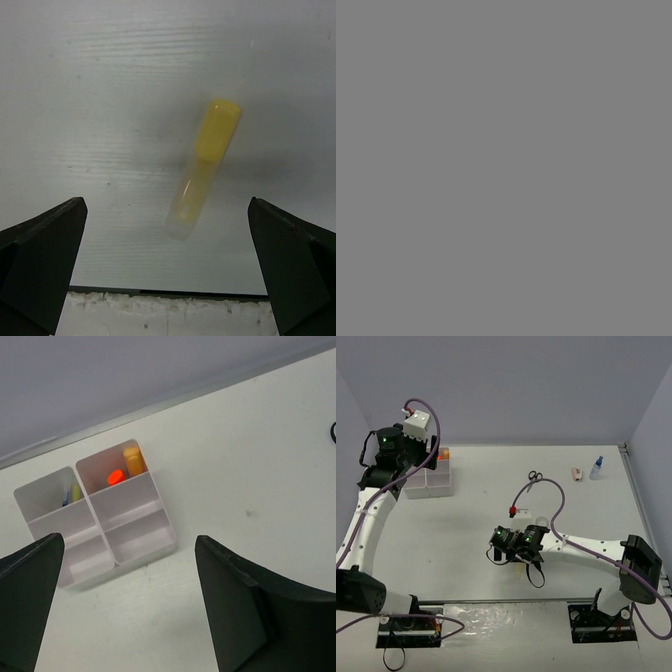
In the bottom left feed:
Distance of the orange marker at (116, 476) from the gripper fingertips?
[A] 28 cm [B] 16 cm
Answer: A
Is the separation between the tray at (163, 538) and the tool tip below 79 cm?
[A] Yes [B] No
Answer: A
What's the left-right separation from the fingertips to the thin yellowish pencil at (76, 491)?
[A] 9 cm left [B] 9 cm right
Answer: A
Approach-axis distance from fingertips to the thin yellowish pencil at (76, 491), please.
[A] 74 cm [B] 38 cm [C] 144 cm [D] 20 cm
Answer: D
